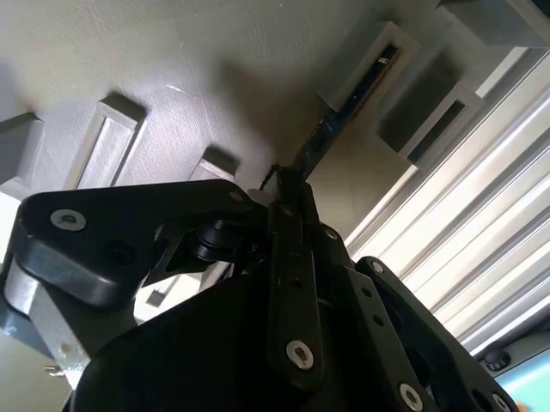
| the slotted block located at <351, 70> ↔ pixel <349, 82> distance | 0.6 centimetres |
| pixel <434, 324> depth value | 9.4 centimetres |
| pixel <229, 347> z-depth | 6.7 centimetres |
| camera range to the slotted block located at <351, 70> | 13.1 centimetres |
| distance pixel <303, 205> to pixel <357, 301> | 5.5 centimetres |
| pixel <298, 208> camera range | 13.0 centimetres |
